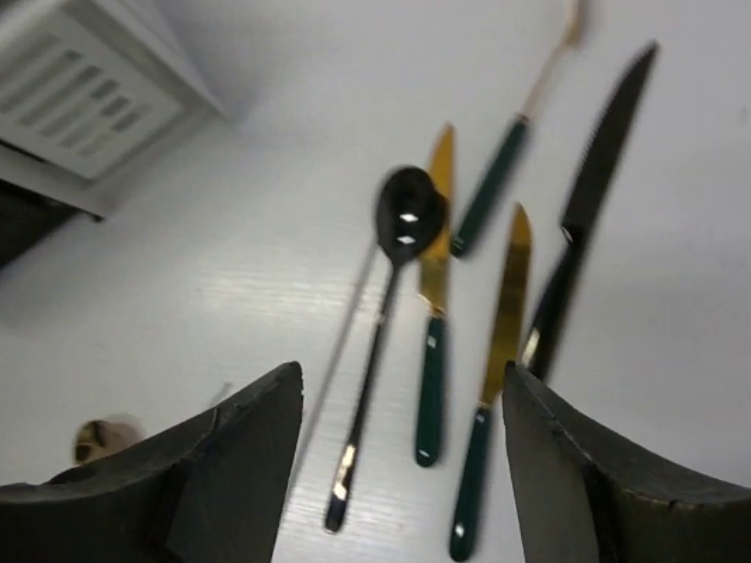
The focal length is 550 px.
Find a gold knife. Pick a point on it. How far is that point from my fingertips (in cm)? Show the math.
Where the fingertips would meet: at (400, 378), depth ≈ 14.9 cm
Gold knife: at (510, 313), depth ≈ 30.8 cm
Ahead = object depth − fingertip depth = 30.8 − 14.9 = 15.9 cm
Right of the fingertips ≈ 5.6 cm
Down from the fingertips ≈ -1.6 cm
Distance = √(ahead² + right² + down²) = √(15.9² + 5.6² + (-1.6)²) = 16.9 cm
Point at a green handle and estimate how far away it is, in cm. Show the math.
Position in the image: (503, 162)
Opposite edges: (455, 255), (526, 120)
Size in the image = √((526 − 455)² + (255 − 120)²) = 153 px
Real size ≈ 9.0 cm
Depth = focal length × real size / size in the image = 550 × 9.0 / 153 = 32.4 cm
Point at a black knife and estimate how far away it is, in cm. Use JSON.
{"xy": [602, 152], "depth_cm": 31.1}
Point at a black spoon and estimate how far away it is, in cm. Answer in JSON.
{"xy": [410, 204], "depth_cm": 31.0}
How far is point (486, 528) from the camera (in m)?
0.296
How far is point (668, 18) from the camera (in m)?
0.320
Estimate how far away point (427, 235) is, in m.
0.312
